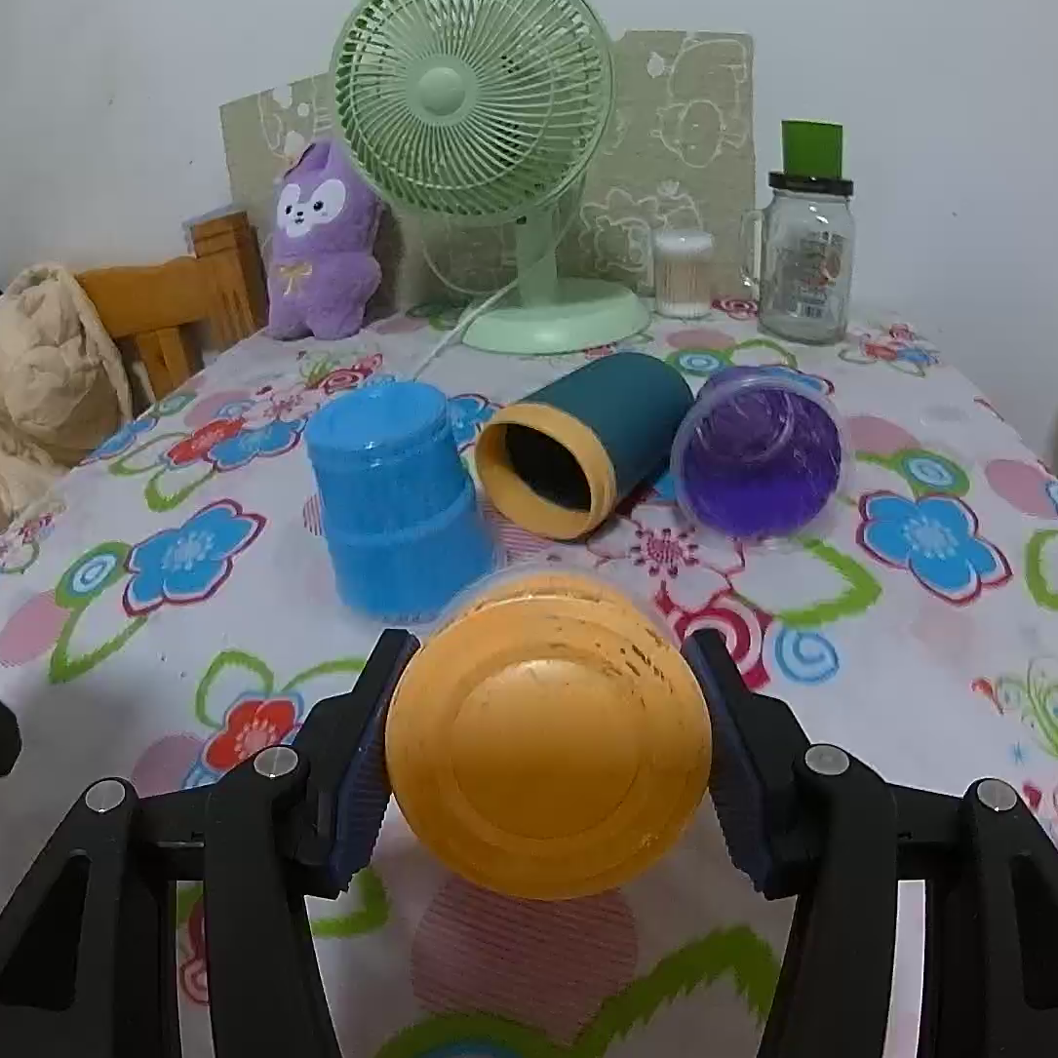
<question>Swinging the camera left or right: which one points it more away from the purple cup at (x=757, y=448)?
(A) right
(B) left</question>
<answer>B</answer>
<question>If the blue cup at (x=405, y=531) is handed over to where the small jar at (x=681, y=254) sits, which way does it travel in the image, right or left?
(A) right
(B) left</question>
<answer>A</answer>
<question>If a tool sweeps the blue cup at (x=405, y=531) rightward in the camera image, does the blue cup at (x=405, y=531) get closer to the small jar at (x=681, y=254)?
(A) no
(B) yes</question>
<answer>B</answer>
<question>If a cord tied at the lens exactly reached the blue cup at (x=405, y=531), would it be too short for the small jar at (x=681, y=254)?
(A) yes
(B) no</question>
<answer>A</answer>
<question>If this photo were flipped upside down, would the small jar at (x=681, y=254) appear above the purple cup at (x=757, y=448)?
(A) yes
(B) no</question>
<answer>B</answer>
